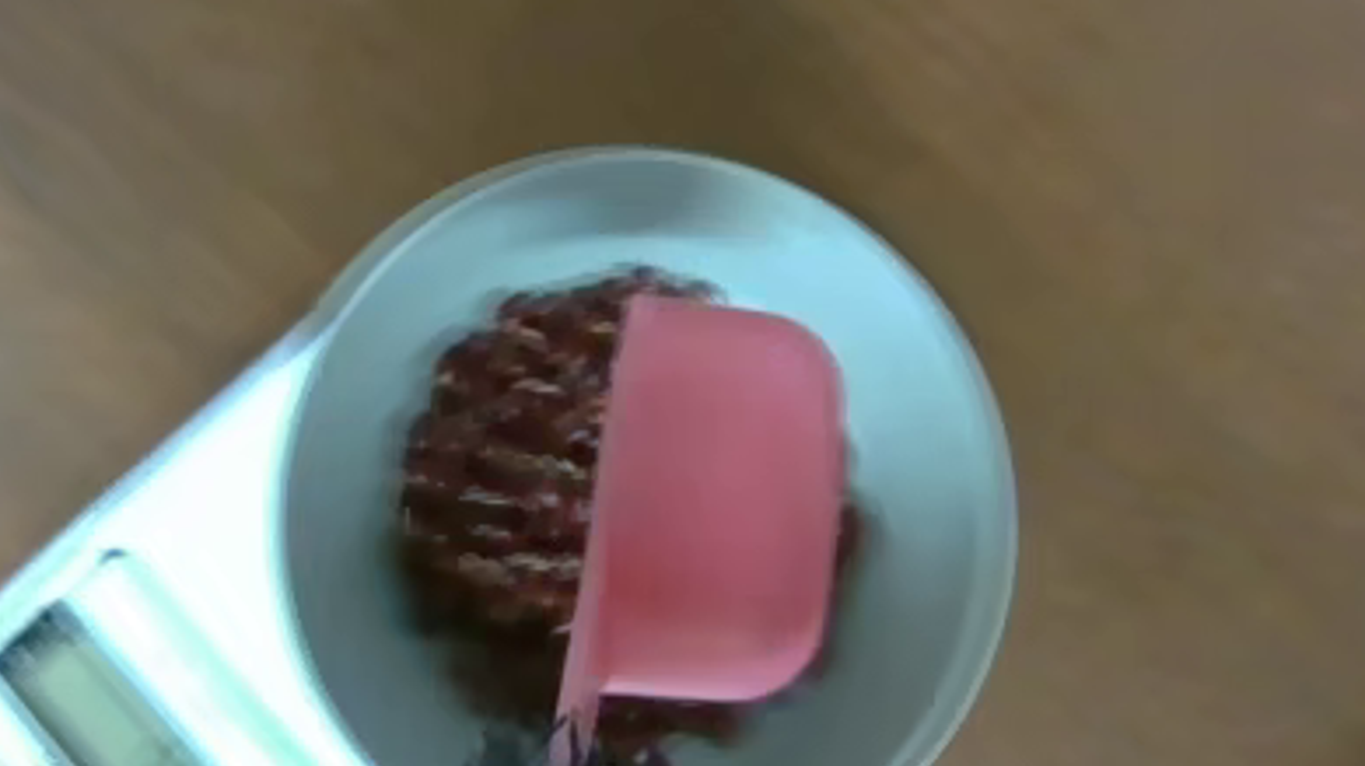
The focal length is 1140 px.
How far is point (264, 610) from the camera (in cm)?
24.4
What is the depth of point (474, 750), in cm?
20.5
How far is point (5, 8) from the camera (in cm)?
28.4
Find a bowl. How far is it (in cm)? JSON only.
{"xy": [579, 211], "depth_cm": 20.5}
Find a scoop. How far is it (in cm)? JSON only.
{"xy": [705, 596], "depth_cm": 11.1}
